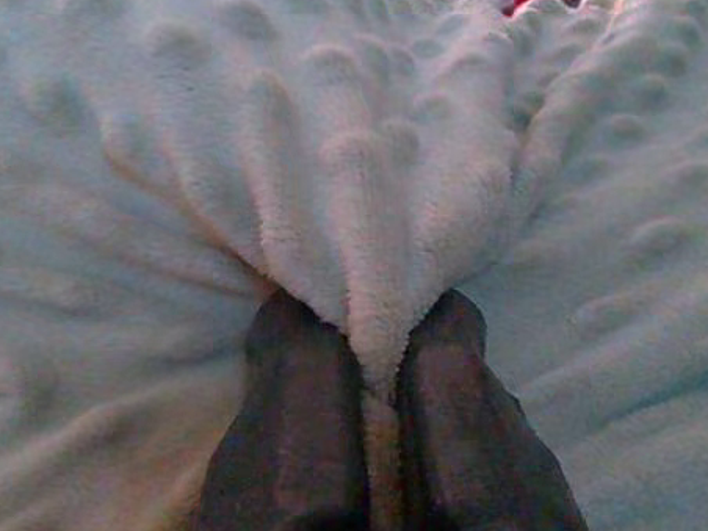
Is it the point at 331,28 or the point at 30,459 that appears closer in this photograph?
the point at 30,459

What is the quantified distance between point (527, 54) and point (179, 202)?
0.094m

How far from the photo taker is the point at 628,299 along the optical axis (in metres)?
0.106

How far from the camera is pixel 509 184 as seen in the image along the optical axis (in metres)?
0.112

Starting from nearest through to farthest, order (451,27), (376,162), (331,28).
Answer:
(376,162) < (331,28) < (451,27)

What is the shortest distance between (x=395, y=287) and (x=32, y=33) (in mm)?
73

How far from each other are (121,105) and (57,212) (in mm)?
19

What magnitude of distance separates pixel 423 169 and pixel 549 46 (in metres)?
0.073

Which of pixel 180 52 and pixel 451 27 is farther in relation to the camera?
pixel 451 27

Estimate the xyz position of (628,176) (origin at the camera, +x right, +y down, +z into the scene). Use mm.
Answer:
(52, -17, 125)

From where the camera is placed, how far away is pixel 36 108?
3.83 inches

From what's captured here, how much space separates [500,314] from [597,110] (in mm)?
57

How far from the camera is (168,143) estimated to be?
95mm

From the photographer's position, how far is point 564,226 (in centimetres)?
11.5

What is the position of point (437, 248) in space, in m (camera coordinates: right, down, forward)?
(0.012, -0.002, 0.090)

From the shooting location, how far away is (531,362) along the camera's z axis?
0.325 feet

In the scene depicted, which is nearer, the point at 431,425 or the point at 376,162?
the point at 431,425

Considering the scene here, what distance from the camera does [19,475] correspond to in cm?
8.0

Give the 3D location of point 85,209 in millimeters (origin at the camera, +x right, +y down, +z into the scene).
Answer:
(-41, -9, 96)

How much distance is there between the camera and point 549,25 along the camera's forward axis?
16.4cm

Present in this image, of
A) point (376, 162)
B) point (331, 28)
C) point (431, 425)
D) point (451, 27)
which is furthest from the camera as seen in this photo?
point (451, 27)

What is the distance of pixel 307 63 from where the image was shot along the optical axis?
0.355 ft

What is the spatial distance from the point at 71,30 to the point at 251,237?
0.047m
